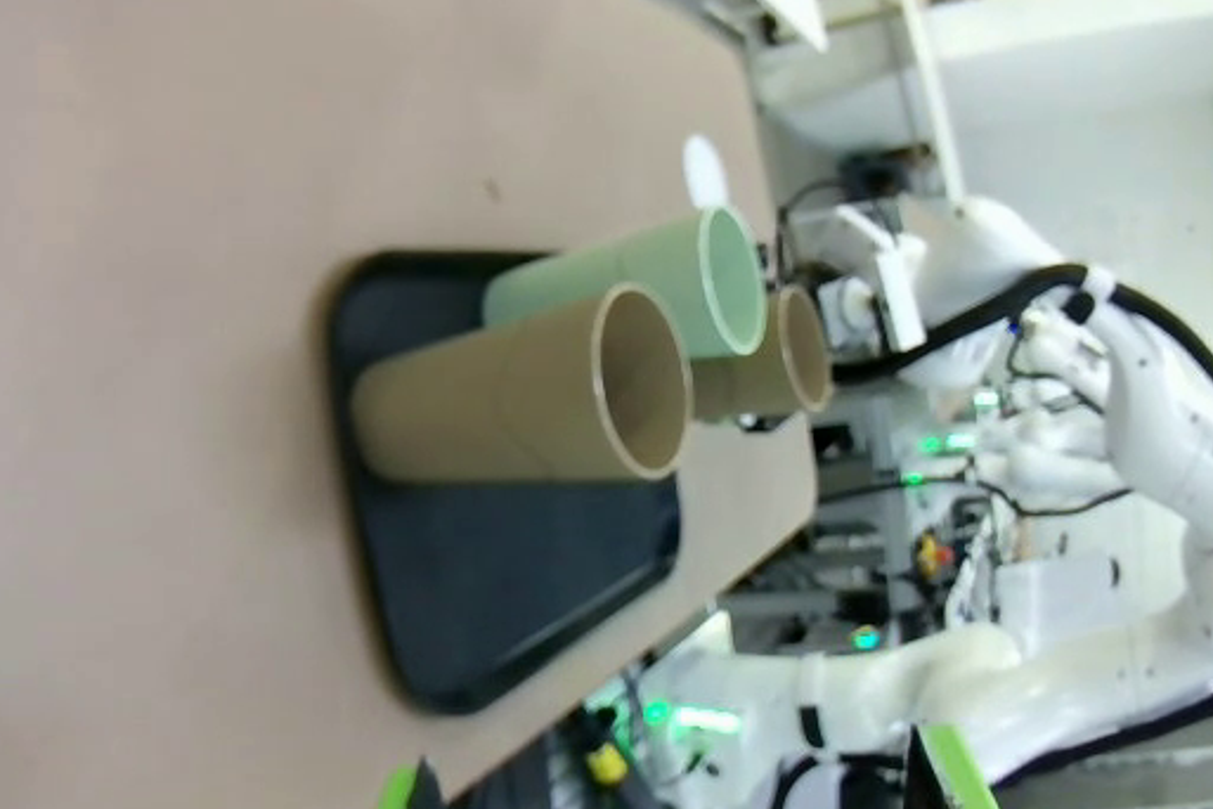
1. With respect to the green cup at x=696, y=261, what is the relative position of the taupe cup at x=571, y=391 along the camera's left/right, up/down and forward/back axes? Answer in cm.
left 6.2 cm / down 7.5 cm / back 9.7 cm
2. Considering only width, is the taupe cup at x=571, y=391 narrow enough to pass between fingers opened to 3 cm? True or false?
false
